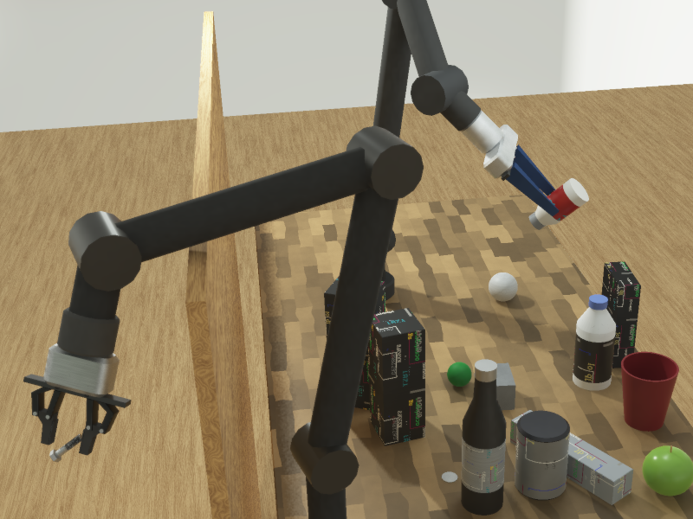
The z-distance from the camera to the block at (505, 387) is 5 feet.
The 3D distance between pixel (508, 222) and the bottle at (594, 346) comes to 2 feet.
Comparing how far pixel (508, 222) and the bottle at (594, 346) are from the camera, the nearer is the bottle at (594, 346).
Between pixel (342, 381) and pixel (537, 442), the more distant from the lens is pixel (537, 442).
